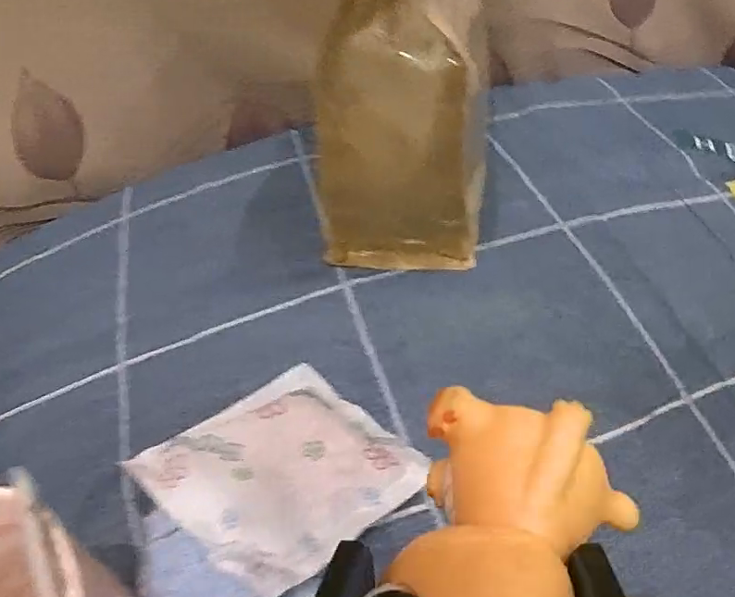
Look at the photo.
> Compute the depth of the surface at [718, 382] in camera coordinates. Round it. Don't use digits.
Twenty-two centimetres.
> Where along the depth axis is the surface at [405, 508], counting from the camera? Round it. Don't use digits.
Twenty-one centimetres.
> I'd like the distance from the camera to the surface at [302, 524]. Round it. Don't use digits.
Eighteen centimetres.
